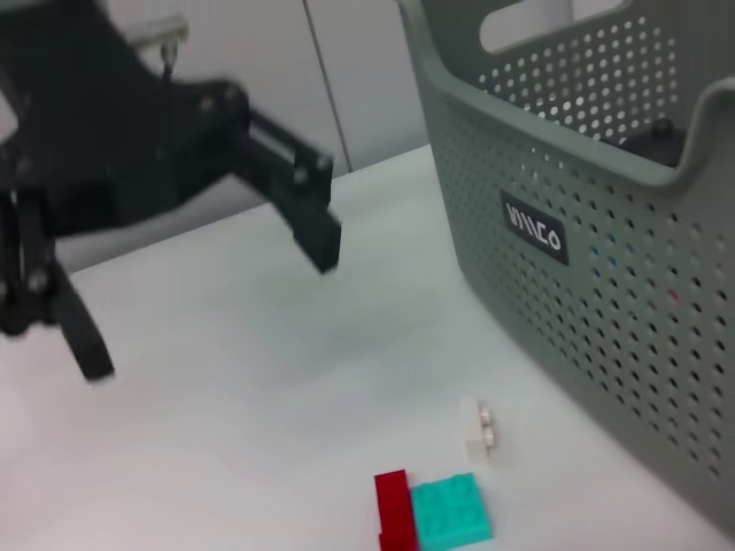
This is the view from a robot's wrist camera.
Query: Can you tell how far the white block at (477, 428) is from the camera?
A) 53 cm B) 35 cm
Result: B) 35 cm
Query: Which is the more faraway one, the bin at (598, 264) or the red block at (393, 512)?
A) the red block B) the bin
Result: A) the red block
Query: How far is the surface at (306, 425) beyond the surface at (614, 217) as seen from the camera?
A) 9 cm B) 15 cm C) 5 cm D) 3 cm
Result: B) 15 cm
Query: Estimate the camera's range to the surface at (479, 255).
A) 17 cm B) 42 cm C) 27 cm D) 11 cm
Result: B) 42 cm
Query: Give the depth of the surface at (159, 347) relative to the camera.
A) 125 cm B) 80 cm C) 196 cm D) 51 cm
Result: D) 51 cm
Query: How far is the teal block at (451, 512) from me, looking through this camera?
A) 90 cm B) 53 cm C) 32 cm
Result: C) 32 cm
